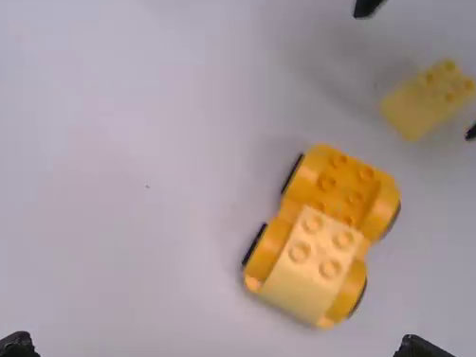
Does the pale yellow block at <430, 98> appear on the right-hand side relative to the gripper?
Yes.
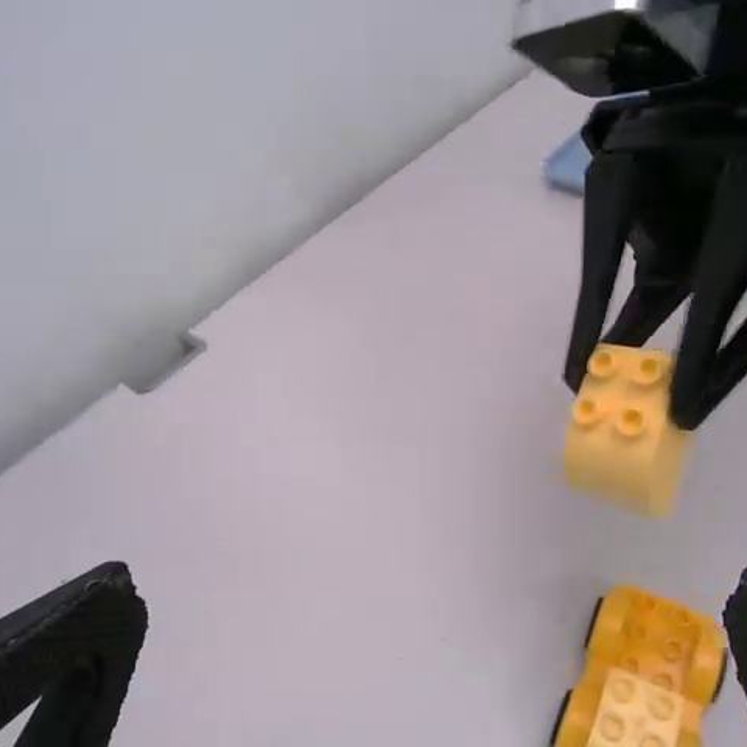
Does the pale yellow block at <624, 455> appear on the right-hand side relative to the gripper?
Yes.
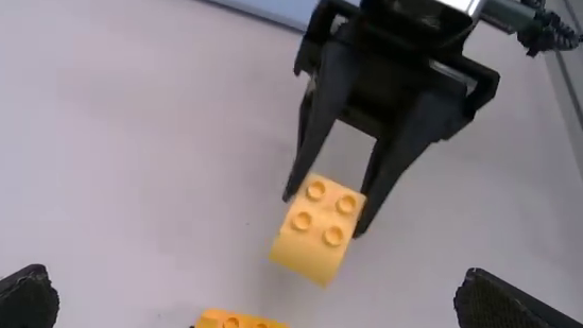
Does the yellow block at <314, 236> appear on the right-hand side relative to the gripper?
Yes.
